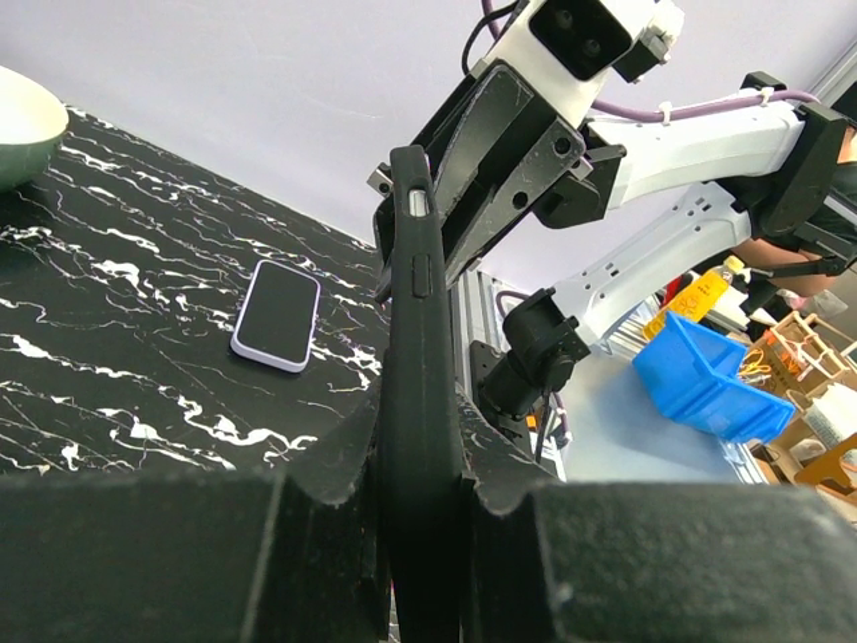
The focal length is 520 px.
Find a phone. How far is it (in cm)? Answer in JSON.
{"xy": [275, 327], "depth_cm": 53.1}
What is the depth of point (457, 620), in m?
0.084
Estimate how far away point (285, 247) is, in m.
0.665
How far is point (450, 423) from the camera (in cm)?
8.3
